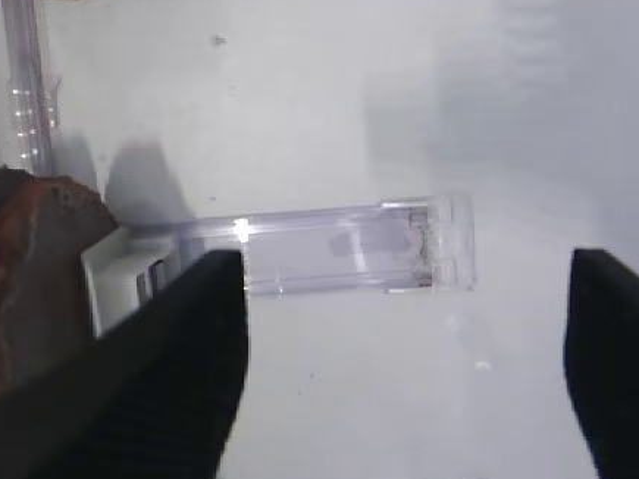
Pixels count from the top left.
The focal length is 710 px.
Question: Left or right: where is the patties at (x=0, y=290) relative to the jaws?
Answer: Left, I think.

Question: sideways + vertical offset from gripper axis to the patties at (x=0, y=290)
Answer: Shift 11.7 centimetres to the left and 4.6 centimetres down.

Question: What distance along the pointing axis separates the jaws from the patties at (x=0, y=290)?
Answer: Close to 7.6 centimetres.

